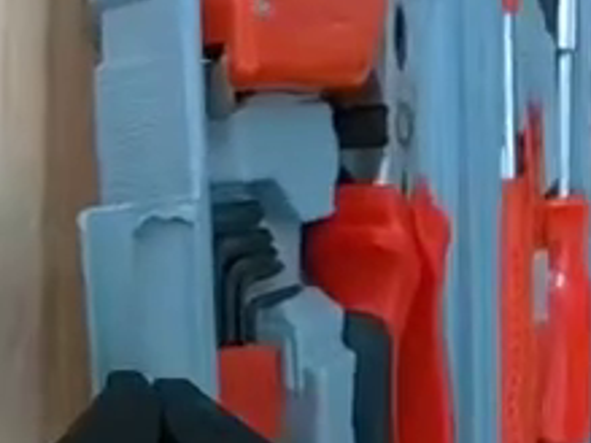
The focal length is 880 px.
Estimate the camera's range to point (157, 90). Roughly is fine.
12 cm
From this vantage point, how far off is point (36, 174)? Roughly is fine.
13 cm
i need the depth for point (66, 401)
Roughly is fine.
14 cm
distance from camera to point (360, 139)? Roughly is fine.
17 cm
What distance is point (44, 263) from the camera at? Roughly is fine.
13 cm
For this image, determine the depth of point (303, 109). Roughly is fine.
16 cm
